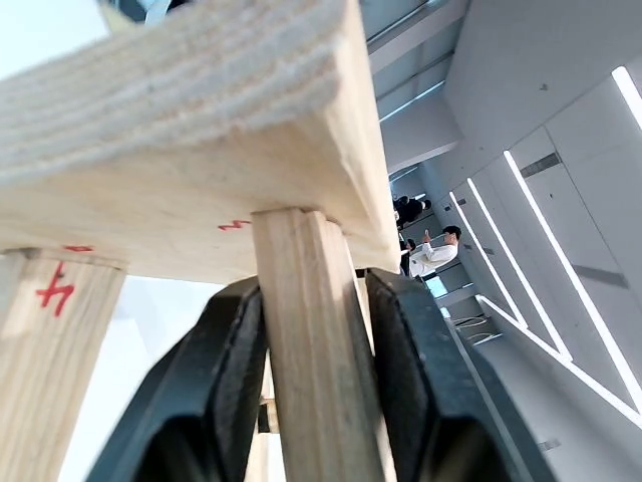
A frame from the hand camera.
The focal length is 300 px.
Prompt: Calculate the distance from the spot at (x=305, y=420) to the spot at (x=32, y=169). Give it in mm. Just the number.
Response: 83

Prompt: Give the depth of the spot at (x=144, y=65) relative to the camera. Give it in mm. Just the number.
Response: 65

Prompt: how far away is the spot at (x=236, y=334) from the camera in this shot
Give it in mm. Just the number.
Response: 67

